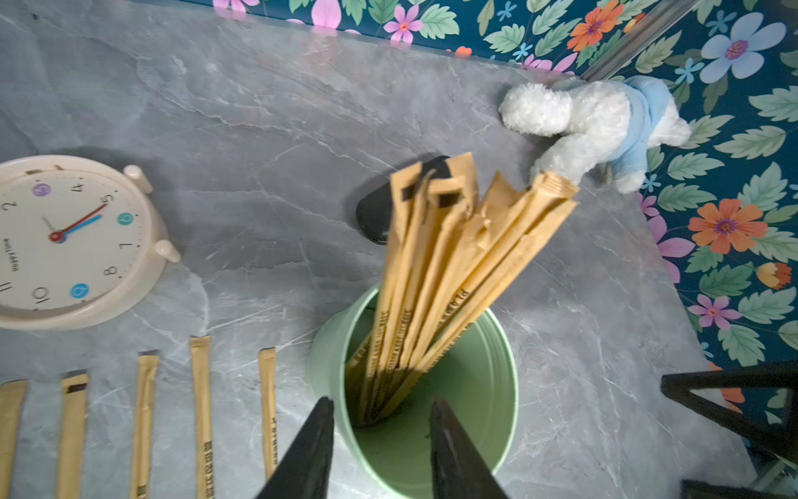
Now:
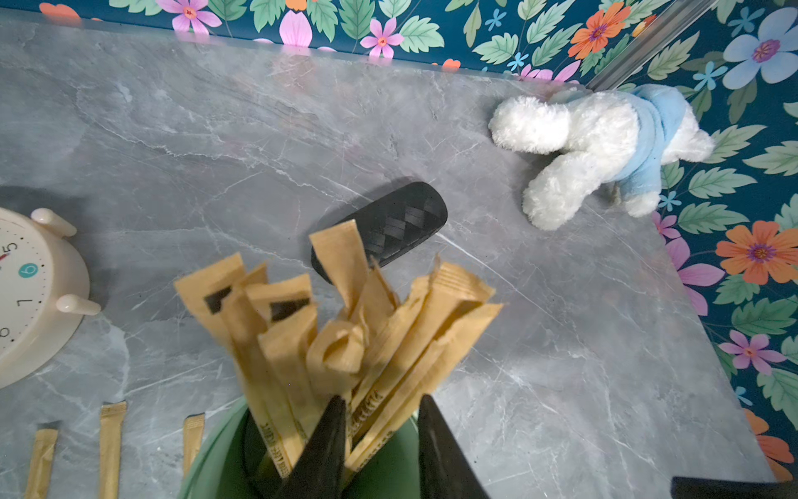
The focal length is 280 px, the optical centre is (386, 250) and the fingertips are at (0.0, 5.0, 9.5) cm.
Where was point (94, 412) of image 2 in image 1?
[184, 344]
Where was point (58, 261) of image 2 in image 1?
[151, 211]
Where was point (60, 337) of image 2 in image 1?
[151, 279]
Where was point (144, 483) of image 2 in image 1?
[230, 402]
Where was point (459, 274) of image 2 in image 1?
[555, 179]
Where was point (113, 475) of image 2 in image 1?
[206, 394]
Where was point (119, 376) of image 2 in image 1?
[201, 314]
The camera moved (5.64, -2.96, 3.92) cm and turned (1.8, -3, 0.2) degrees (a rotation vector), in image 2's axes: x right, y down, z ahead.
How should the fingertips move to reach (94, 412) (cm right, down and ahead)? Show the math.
Match in image 1: (184, 344)
Lens distortion: small
With the camera's turn undone = (184, 344) rotated by (-1.8, 3, -0.2) degrees = (204, 351)
Parallax in x = 204 - 94 = 110 px
Pixels from centre = 204 - 386 = -182 px
Depth = (focal length * move right - pixels from centre * move ahead) / parallax = (280 * 5.64 - (-182) * 3.92) / 110 = (1579.2 - (-713.44)) / 110 = 2292.64 / 110 = 20.8 cm
Right of the camera ~ -21.7 cm
Down from the camera ~ 11.3 cm
From the fingertips = (right, down, depth) - fingertips = (-21.7, 11.3, 20.8) - (0.0, 5.0, 9.5) = (-21.7, 6.3, 11.3) cm
If I closed now, would that point be between the fingertips? no
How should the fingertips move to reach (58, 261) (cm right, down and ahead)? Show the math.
Match in image 1: (151, 211)
Lens distortion: small
With the camera's turn undone = (151, 211) rotated by (-1.8, 3, -0.2) degrees = (176, 222)
Parallax in x = 176 - 58 = 118 px
Pixels from centre = 176 - 386 = -210 px
Depth = (focal length * move right - pixels from centre * move ahead) / parallax = (280 * 5.64 - (-210) * 3.92) / 118 = (1579.2 - (-823.2)) / 118 = 2402.4 / 118 = 20.4 cm
Right of the camera = (x - centre x) * depth / focal length = (58 - 386) * 20.4 / 280 = -23.9 cm
Down from the camera = (y - centre y) * depth / focal length = (261 - 250) * 20.4 / 280 = 0.8 cm
From the fingertips = (right, down, depth) - fingertips = (-23.9, 0.8, 20.4) - (0.0, 5.0, 9.5) = (-23.9, -4.2, 10.9) cm
If I closed now, would that point be between the fingertips? no
